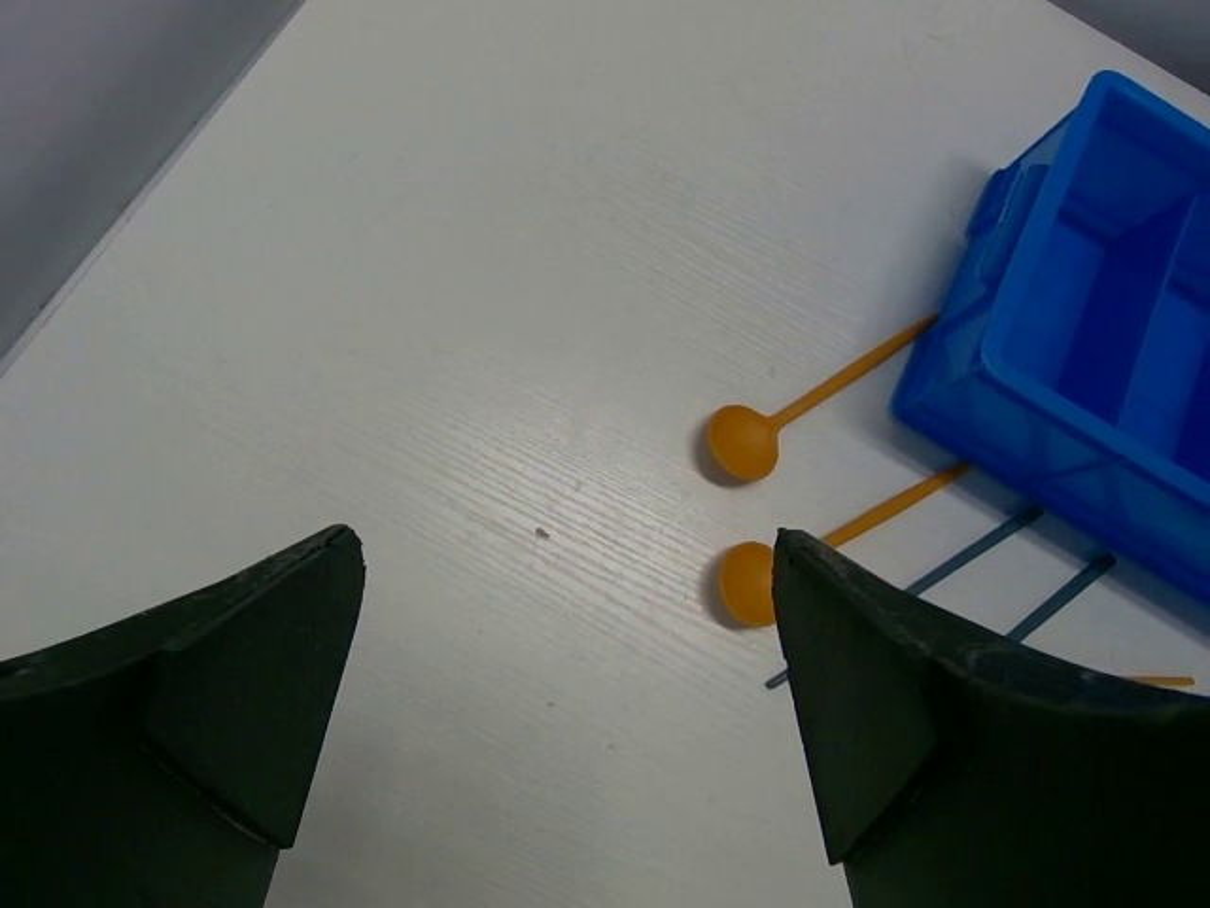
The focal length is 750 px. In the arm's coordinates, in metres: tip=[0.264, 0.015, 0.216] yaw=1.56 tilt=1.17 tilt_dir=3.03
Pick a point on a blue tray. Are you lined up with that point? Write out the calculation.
Blue tray: pixel (1061, 369)
Spot straight below the gripper: (486, 614)
Offset right in the image ≈ 0.325 m
Offset up in the image ≈ 0.143 m
Image right, in the arm's axes = (cos(yaw), sin(yaw)) = (cos(1.56), sin(1.56)) = (0.011, 1.000)
Image up, in the arm's axes = (-sin(yaw), cos(yaw)) = (-1.000, 0.011)
Move = offset right * image right + offset up * image up = 0.325 * (0.011, 1.000) + 0.143 * (-1.000, 0.011) = (-0.139, 0.327) m
Target = tip + move = (0.264, 0.015) + (-0.139, 0.327) = (0.125, 0.342) m
Length of the move = sqrt((-0.139)^2 + 0.327^2) = 0.355 m
Lined up (within 0.02 m)? 0.355 >= 0.02, so no
